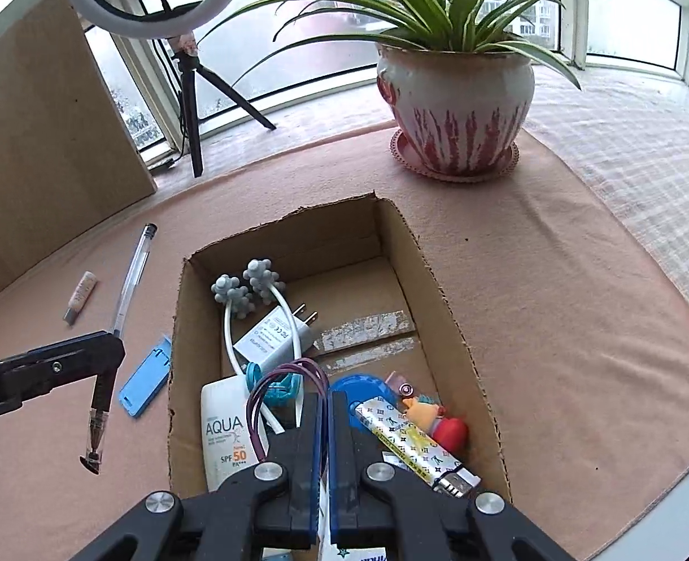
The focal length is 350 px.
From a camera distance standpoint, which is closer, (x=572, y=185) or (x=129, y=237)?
(x=572, y=185)

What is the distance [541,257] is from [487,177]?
0.368 feet

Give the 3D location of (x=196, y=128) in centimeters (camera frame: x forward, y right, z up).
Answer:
(43.9, -20.9, 22.4)

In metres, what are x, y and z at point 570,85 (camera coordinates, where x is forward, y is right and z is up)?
(0.506, 0.453, 0.399)

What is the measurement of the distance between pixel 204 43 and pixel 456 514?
66.2 cm

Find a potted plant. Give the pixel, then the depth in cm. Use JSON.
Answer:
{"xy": [456, 107], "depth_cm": 25.8}

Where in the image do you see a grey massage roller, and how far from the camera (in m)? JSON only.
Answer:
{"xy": [261, 276], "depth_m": 0.246}

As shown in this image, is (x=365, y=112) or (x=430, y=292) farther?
(x=365, y=112)

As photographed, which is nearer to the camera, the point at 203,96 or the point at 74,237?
the point at 74,237

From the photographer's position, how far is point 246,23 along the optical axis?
46.3cm

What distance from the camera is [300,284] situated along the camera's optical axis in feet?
0.939

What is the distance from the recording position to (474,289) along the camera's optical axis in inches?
10.24

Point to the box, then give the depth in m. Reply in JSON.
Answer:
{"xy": [289, 254], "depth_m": 0.272}

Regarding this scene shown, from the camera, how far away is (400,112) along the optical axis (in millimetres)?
301

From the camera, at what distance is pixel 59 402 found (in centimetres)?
26.3

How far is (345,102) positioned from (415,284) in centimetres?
43.7

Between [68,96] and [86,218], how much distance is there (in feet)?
0.695

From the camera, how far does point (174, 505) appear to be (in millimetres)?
55

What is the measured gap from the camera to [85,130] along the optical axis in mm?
381

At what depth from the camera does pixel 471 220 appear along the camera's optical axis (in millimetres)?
308

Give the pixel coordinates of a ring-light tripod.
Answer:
(193, 107)

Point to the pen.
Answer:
(128, 282)
